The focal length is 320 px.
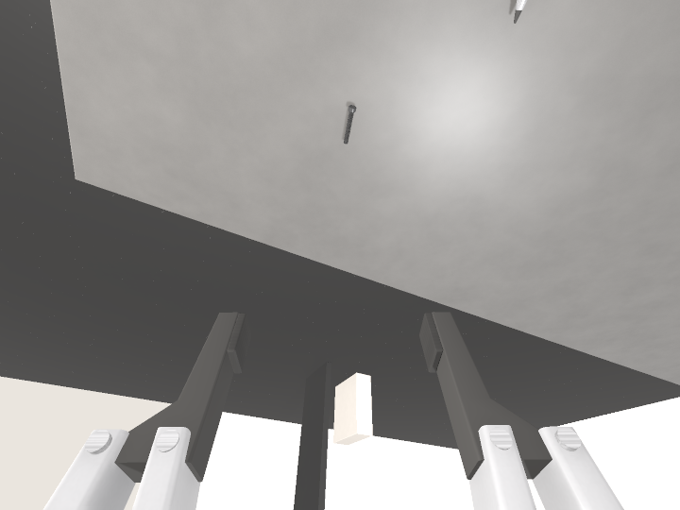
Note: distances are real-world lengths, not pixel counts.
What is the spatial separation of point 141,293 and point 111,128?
2.113 meters

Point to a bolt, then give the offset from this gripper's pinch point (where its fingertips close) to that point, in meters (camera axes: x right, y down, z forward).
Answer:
[349, 123], offset (0.011, -0.152, 0.209)

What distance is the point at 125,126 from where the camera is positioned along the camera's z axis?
1.087ft

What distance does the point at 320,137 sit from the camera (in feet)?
1.097

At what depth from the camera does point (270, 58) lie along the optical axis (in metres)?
0.280

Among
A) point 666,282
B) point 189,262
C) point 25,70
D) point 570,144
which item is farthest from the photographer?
point 189,262

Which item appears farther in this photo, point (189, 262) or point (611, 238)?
point (189, 262)

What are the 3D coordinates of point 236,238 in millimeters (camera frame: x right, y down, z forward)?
(-545, -87, 1698)

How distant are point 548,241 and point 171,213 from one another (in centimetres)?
160.2

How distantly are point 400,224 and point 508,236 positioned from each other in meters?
0.148

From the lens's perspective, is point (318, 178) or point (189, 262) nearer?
point (318, 178)

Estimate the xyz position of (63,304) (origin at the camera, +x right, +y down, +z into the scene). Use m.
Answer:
(-1.930, 0.346, 2.251)

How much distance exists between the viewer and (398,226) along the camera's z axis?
0.426 meters

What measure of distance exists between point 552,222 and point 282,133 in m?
0.352

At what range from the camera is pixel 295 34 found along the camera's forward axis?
26.6 centimetres

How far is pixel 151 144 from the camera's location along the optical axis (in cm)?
34.7

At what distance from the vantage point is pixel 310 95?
0.995 ft

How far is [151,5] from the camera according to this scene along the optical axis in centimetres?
25.4
